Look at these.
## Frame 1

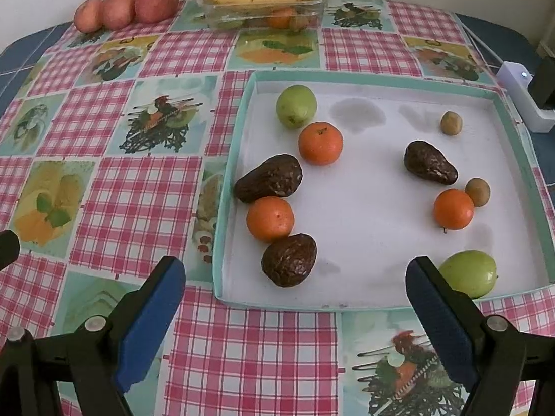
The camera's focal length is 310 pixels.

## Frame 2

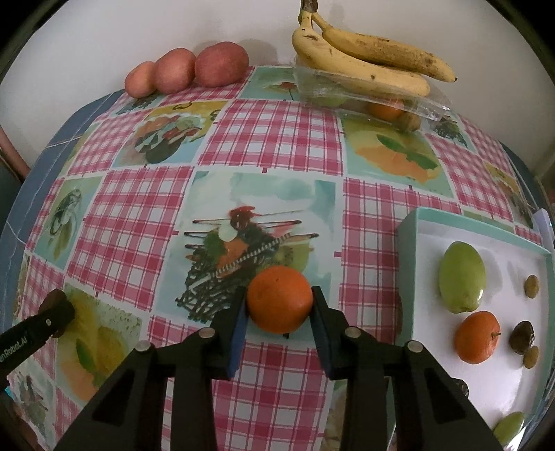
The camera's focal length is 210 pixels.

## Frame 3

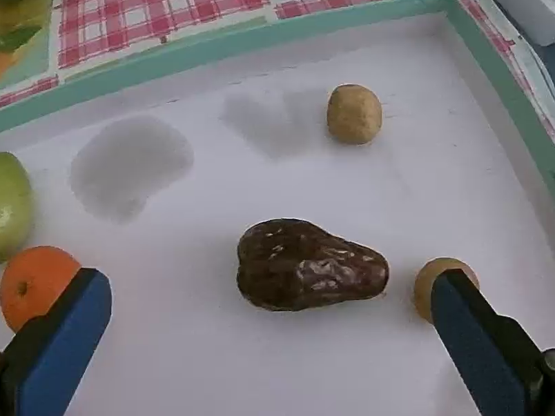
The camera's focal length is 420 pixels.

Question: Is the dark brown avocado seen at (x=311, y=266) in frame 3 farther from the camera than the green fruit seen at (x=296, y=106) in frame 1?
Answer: nope

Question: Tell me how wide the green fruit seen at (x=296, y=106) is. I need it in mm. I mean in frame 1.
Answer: about 38 mm

